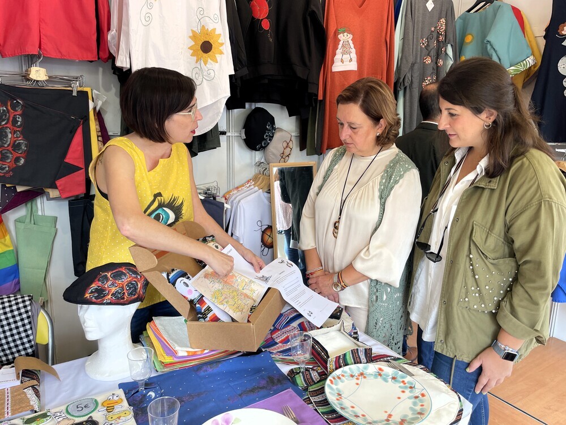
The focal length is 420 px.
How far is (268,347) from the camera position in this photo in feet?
4.41

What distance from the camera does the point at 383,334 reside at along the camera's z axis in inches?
66.4

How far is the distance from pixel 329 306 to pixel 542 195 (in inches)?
29.4

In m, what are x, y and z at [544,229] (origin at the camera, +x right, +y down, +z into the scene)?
(0.73, 0.05, 1.17)

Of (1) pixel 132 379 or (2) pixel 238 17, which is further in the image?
(2) pixel 238 17

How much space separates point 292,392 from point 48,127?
1.83m

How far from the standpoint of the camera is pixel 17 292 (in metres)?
2.30

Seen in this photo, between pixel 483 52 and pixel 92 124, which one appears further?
pixel 483 52

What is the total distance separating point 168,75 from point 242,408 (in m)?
1.08

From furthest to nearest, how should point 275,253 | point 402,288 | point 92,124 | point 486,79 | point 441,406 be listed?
point 275,253 > point 92,124 > point 402,288 > point 486,79 > point 441,406

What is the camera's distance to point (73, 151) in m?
2.20

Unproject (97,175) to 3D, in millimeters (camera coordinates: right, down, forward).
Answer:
(-651, -130, 1463)

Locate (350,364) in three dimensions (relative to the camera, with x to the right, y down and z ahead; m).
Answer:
(0.20, 0.45, 1.23)

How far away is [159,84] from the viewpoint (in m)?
1.42

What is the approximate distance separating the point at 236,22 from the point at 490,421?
2.70m

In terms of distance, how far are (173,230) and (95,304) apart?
299 millimetres

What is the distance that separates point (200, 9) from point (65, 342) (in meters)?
2.10

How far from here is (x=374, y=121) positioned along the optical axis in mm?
1716

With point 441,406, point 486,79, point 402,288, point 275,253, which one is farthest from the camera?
point 275,253

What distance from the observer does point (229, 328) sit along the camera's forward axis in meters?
1.19

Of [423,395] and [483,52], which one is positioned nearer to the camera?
[423,395]

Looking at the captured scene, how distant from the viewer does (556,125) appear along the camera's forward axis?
3.12 m

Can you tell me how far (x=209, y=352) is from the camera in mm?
1292
